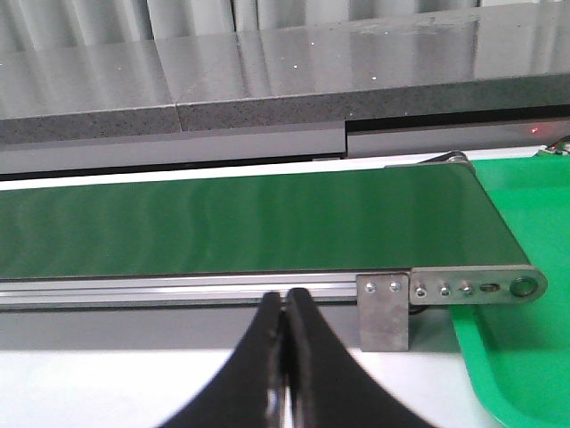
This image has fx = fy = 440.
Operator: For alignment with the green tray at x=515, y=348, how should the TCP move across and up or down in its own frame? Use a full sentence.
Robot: Along its own axes, the gripper should go toward the green tray at x=515, y=348 by 15.5 centimeters to the right and 12.7 centimeters down.
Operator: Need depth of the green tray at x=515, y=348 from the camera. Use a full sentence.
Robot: As far as I can tell, the green tray at x=515, y=348 is 30.2 centimeters from the camera.
